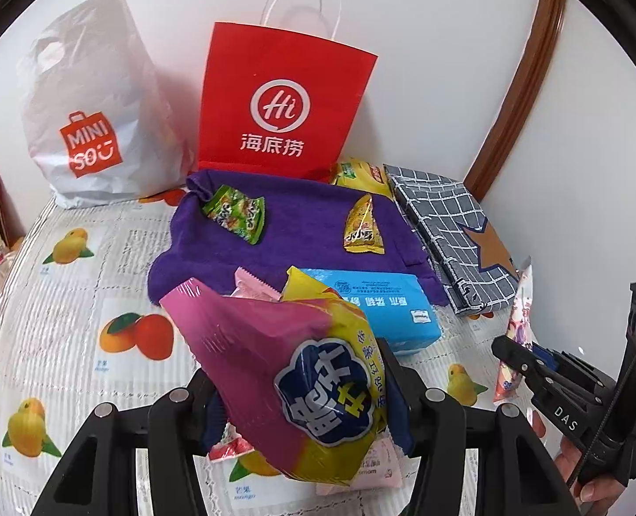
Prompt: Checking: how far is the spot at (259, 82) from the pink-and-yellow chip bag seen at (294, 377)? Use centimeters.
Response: 36.9cm

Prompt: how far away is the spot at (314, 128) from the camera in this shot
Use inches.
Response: 14.9in

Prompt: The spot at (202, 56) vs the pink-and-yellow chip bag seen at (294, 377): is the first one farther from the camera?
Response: yes

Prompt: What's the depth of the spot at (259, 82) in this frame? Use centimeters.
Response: 30.8cm

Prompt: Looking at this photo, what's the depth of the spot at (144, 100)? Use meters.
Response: 0.247m

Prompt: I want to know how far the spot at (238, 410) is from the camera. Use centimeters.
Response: 7.5cm

